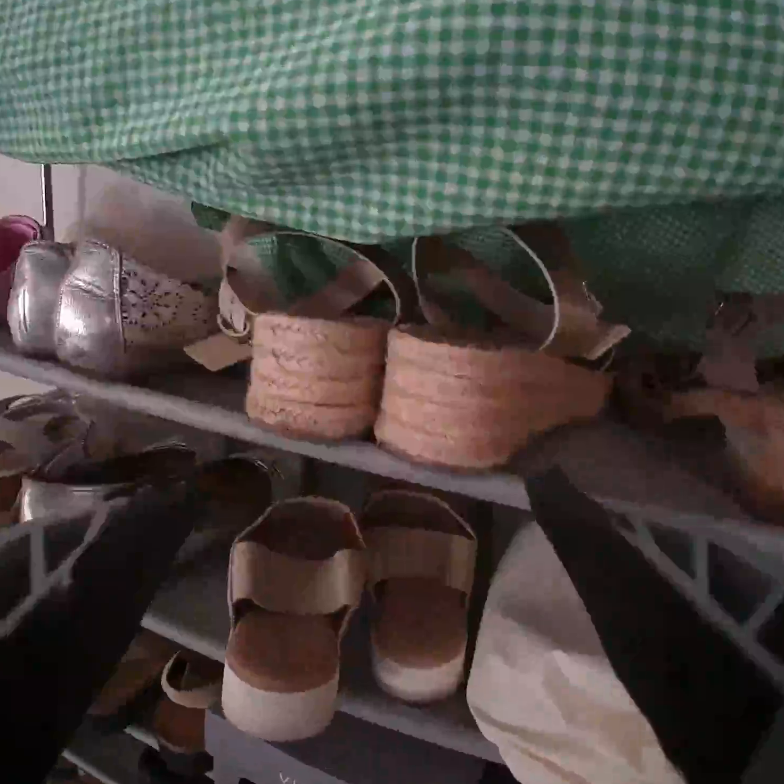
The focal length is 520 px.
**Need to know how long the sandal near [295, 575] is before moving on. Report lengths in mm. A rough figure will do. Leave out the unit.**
143

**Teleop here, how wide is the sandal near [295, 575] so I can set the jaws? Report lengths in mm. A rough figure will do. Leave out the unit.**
70

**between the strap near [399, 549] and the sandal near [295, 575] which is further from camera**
strap

